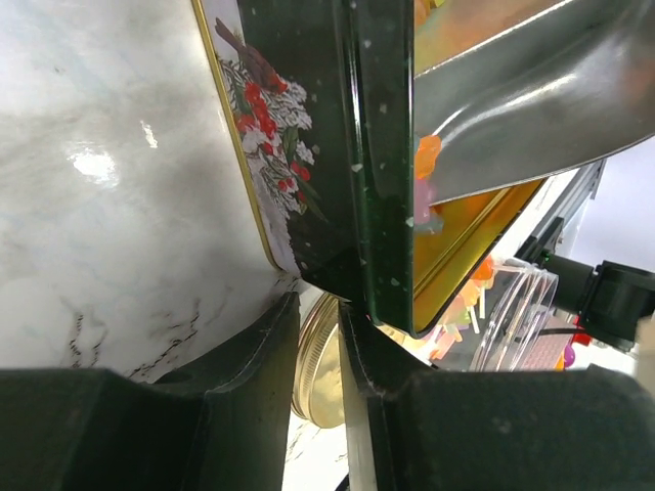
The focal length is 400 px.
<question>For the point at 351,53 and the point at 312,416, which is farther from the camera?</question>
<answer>The point at 312,416.</answer>
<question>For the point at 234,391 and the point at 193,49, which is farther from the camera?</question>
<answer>The point at 193,49.</answer>
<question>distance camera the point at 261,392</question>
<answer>0.093 metres.</answer>
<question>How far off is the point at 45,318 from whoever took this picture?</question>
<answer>0.086 metres.</answer>
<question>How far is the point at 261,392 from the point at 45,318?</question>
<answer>0.050 metres.</answer>
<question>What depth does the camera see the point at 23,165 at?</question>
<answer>0.074 metres.</answer>
